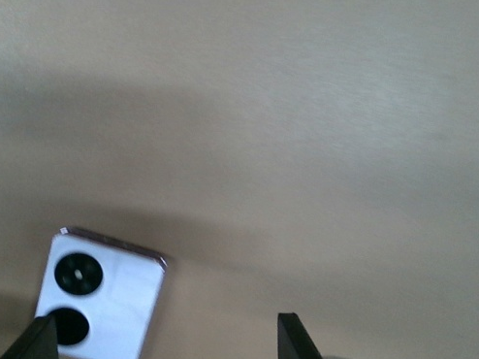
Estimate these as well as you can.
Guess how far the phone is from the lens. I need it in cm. Approximately 24.6 cm
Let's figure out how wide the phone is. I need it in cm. Approximately 7.5 cm
